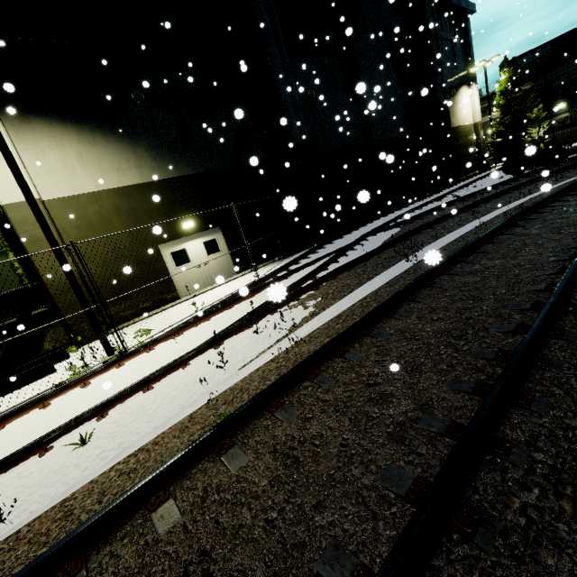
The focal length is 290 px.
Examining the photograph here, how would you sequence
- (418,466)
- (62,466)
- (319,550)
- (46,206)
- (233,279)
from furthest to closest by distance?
1. (233,279)
2. (46,206)
3. (62,466)
4. (418,466)
5. (319,550)

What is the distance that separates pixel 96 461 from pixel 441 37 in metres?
38.1

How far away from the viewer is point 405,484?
84.8 inches

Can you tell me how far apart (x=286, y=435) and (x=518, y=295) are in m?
3.97

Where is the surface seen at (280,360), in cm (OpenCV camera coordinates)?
(-13, 119, 477)

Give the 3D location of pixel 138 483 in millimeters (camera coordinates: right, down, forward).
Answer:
(-1415, 1839, 2719)

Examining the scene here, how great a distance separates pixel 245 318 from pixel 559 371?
526cm

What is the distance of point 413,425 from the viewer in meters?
2.69

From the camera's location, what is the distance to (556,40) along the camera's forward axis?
29.2 meters

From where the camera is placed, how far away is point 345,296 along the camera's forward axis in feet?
22.5

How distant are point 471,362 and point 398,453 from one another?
58.0 inches

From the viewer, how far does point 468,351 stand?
3449mm

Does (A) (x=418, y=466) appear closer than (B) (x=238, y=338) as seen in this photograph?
Yes

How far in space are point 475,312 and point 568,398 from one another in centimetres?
190

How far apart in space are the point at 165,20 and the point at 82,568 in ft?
56.0

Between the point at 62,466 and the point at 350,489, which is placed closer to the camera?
the point at 350,489

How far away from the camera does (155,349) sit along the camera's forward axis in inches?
271

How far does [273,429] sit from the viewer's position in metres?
3.18

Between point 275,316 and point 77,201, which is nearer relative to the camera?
point 275,316

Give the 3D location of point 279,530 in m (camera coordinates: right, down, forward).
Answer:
(-0.06, 1.81, 2.16)

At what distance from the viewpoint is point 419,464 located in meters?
2.30

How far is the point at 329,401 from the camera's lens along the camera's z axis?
3.35m

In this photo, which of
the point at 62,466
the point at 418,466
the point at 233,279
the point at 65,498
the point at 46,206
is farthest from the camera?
the point at 233,279
